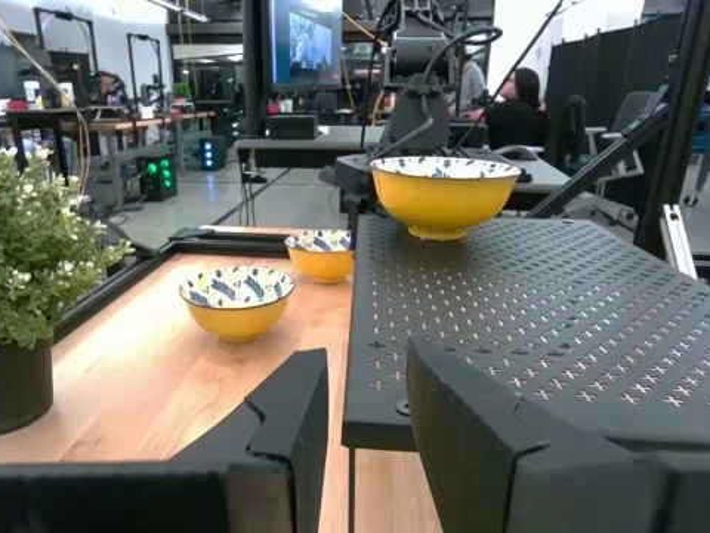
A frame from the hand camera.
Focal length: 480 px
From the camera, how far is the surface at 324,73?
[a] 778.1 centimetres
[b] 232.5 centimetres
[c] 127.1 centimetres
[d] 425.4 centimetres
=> [c] 127.1 centimetres
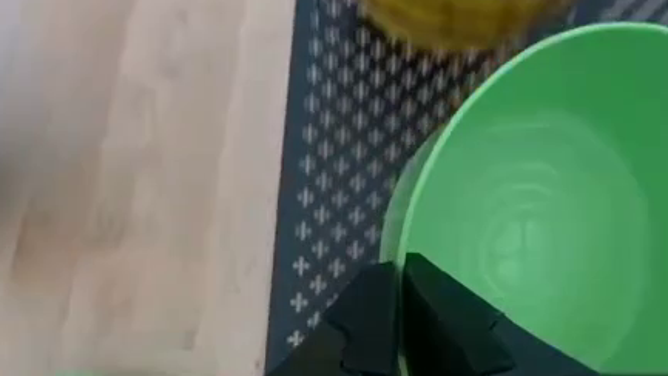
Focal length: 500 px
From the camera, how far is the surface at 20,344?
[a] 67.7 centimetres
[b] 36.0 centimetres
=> [b] 36.0 centimetres
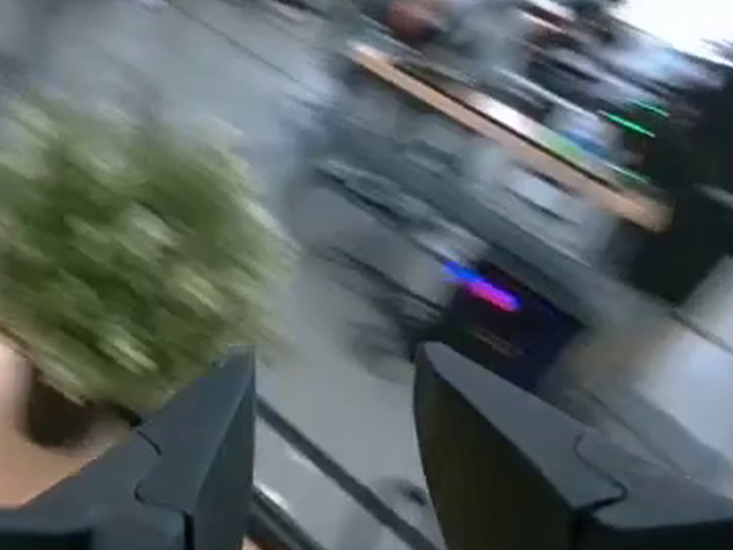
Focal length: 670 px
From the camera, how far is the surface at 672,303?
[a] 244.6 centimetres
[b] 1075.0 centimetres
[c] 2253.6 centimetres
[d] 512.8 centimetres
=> [a] 244.6 centimetres
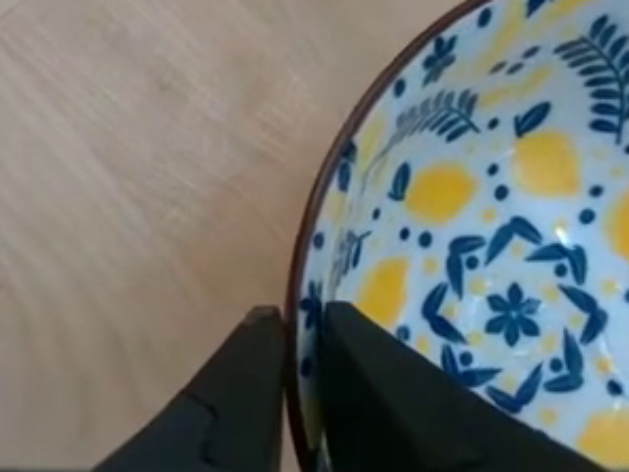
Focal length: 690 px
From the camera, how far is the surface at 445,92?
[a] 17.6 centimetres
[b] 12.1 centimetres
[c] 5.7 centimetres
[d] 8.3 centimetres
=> [b] 12.1 centimetres
